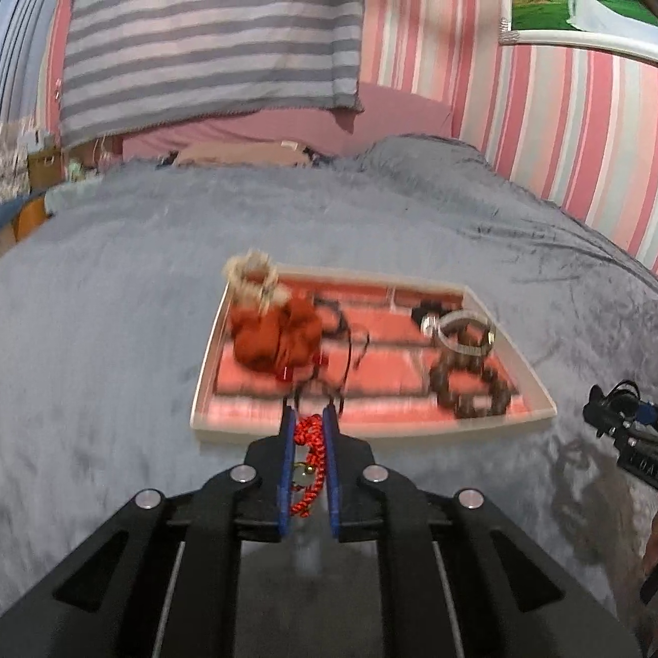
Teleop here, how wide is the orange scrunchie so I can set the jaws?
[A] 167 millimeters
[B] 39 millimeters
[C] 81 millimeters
[C] 81 millimeters

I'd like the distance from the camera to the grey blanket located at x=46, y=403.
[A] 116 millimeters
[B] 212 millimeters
[B] 212 millimeters

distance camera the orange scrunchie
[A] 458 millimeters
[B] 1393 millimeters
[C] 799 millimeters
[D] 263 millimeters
[D] 263 millimeters

